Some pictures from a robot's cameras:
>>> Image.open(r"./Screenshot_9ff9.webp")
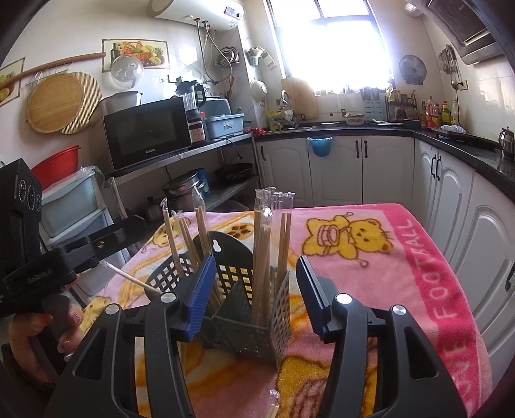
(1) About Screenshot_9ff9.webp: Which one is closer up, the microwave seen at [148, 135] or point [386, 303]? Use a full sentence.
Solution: Weighing the microwave seen at [148, 135] against point [386, 303] for camera distance, the nearer is point [386, 303].
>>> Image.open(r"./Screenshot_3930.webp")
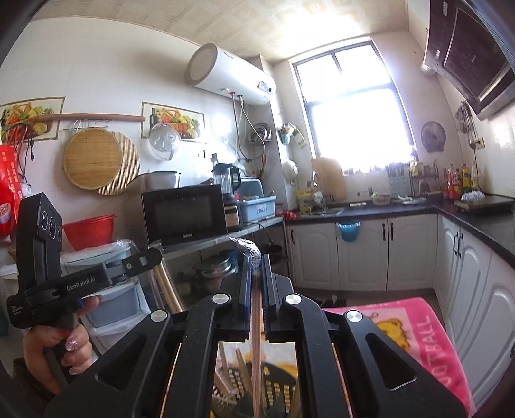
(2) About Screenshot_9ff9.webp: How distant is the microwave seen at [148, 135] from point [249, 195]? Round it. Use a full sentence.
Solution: The actual distance between point [249, 195] and the microwave seen at [148, 135] is close to 111 centimetres.
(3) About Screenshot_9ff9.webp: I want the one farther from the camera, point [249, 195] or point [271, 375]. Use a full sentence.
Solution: Of point [249, 195] and point [271, 375], the camera is farther from point [249, 195].
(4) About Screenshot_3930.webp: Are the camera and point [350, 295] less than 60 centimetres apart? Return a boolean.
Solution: false
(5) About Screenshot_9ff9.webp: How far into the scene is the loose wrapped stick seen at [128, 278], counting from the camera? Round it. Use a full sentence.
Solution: The loose wrapped stick seen at [128, 278] sits 19 centimetres from the camera.
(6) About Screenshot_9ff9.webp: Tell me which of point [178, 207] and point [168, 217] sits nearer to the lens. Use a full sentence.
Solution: Out of point [178, 207] and point [168, 217], closest to the camera is point [168, 217].
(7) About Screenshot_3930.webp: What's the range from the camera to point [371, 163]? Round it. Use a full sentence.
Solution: The distance between the camera and point [371, 163] comes out to 172 centimetres.
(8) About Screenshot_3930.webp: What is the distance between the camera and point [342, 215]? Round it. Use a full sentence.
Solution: The camera sees point [342, 215] at a depth of 141 centimetres.
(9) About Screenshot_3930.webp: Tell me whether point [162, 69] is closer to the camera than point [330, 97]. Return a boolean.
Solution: true
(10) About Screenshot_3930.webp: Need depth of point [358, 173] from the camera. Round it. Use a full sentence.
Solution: From the lens, point [358, 173] is about 177 centimetres away.
